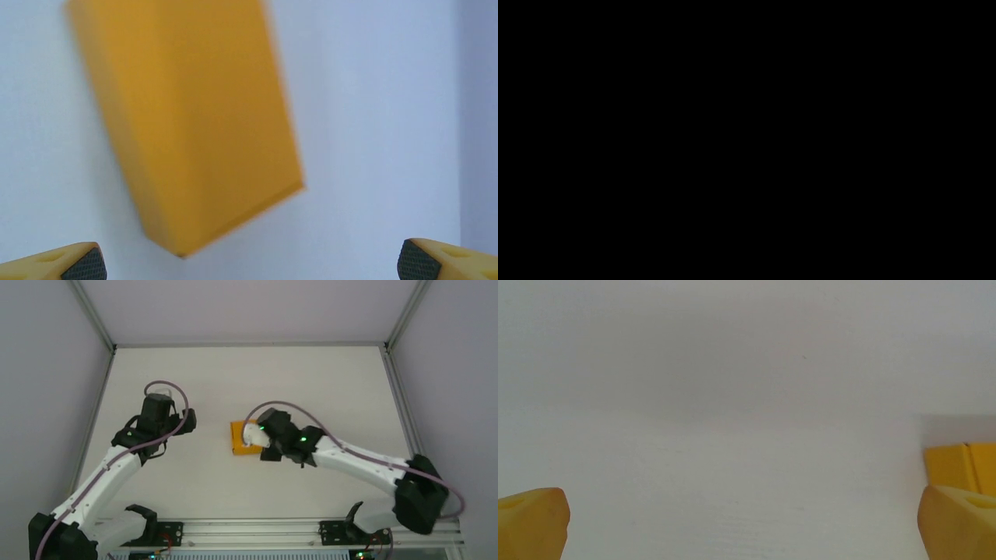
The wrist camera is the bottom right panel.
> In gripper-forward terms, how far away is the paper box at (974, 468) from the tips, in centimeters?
~10.2 cm
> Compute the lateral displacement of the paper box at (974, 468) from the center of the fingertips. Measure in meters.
right by 0.149 m
